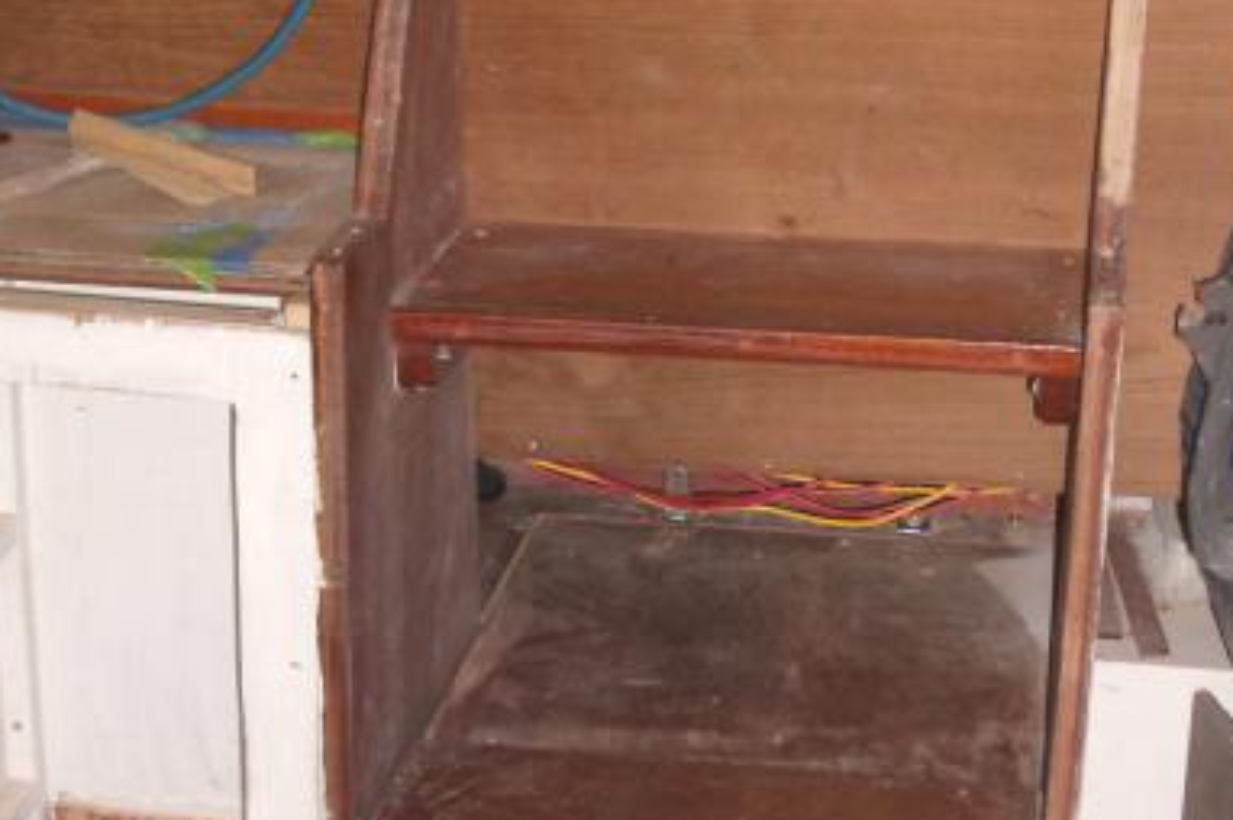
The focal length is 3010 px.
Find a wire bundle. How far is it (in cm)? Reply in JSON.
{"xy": [782, 495], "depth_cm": 196.4}
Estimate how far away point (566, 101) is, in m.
1.806
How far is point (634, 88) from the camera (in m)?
1.805
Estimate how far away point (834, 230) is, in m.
1.830
